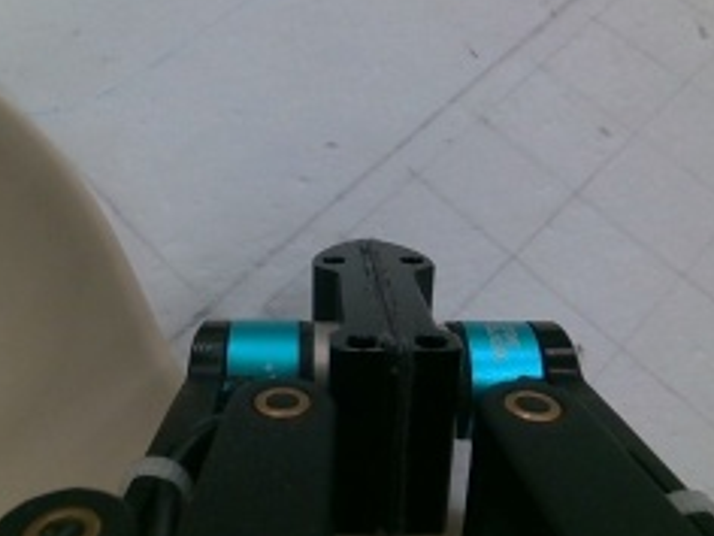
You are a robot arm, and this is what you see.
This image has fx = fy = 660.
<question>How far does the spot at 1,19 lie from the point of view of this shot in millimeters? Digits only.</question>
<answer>137</answer>
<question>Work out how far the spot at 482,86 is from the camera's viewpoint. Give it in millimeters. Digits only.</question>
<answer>139</answer>
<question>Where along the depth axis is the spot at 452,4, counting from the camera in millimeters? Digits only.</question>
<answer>149</answer>
